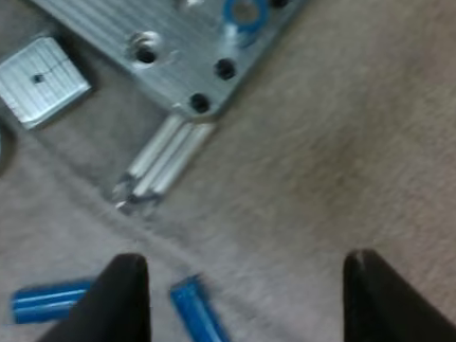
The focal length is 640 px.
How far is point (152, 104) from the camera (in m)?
0.376
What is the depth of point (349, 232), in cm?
37.5
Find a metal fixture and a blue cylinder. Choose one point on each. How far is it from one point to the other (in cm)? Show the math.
Metal fixture: pixel (38, 82), depth ≈ 34.6 cm
Blue cylinder: pixel (40, 304), depth ≈ 35.5 cm
Offset across the image ≈ 12.1 cm
Depth offset = 35.5 - 34.6 = 0.9 cm
Total distance = √(offset across the image² + depth offset²) = √(12.1² + 0.9²) = 12.1 cm
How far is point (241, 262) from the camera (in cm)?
37.2
